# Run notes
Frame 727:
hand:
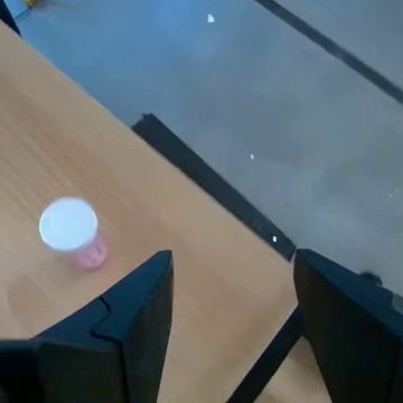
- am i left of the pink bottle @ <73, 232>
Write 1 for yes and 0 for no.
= 0
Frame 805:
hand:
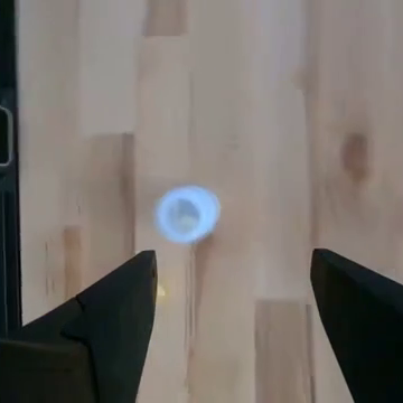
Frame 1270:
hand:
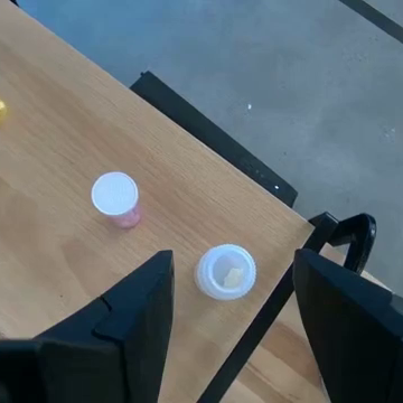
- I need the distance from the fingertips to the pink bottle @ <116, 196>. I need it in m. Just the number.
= 0.120
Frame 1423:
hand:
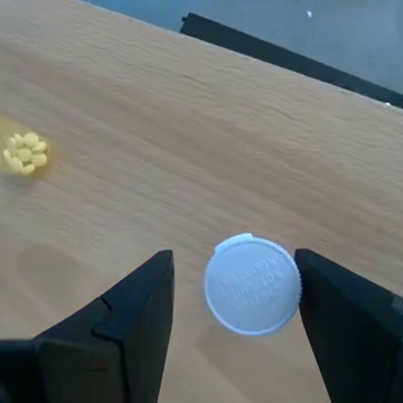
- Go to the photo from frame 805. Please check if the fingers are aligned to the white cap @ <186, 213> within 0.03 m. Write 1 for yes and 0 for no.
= 0
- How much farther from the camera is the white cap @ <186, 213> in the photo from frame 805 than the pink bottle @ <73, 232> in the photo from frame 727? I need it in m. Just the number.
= 0.094
